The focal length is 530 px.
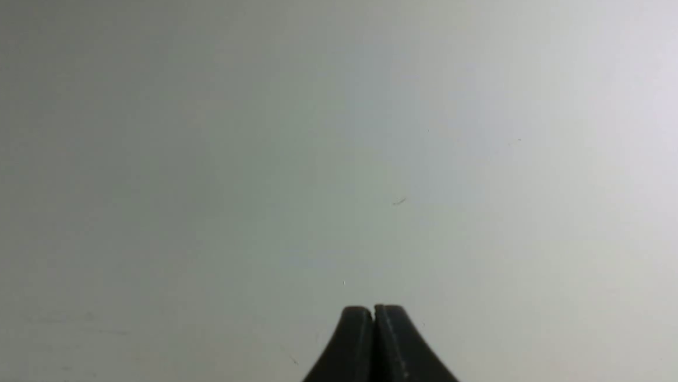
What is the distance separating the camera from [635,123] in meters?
0.757

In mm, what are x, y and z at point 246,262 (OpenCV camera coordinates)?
(-150, 116, 860)

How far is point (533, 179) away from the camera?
2.556 feet

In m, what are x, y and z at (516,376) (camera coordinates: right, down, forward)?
(0.262, 0.274, 0.769)

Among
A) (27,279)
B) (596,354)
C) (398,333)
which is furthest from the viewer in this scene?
(27,279)

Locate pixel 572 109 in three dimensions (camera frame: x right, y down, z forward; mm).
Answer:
(342, -119, 771)

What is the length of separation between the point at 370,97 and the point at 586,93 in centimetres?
31.6

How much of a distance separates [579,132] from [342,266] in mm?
407

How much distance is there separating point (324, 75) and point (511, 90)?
0.281m

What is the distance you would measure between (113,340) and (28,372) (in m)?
0.162

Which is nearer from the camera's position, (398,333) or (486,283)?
(398,333)

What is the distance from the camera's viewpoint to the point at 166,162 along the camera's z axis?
858 millimetres

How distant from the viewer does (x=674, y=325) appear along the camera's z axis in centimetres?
73.6

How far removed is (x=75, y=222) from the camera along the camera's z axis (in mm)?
879

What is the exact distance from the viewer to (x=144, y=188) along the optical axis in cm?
86.6

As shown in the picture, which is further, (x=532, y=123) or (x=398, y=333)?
(x=532, y=123)

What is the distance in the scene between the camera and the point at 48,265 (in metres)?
0.892

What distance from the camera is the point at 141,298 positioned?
89.1 centimetres

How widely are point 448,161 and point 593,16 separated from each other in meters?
0.292

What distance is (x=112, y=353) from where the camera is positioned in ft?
2.983

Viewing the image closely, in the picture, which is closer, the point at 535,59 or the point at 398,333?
the point at 398,333

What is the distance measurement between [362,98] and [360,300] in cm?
31.2

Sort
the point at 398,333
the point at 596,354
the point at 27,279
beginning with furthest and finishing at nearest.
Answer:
1. the point at 27,279
2. the point at 596,354
3. the point at 398,333
